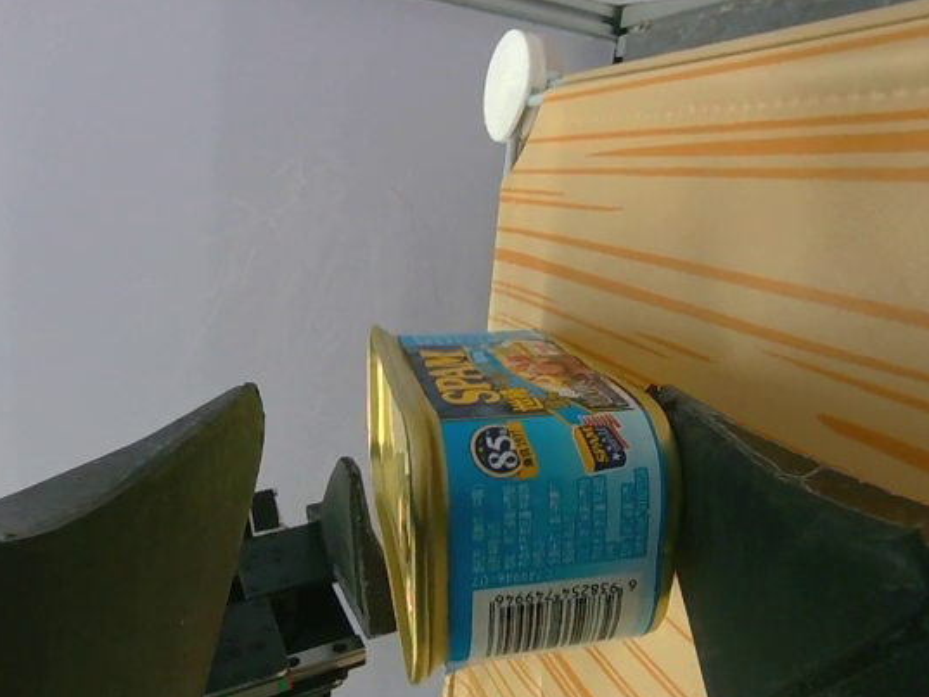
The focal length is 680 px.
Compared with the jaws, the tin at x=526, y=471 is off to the right.
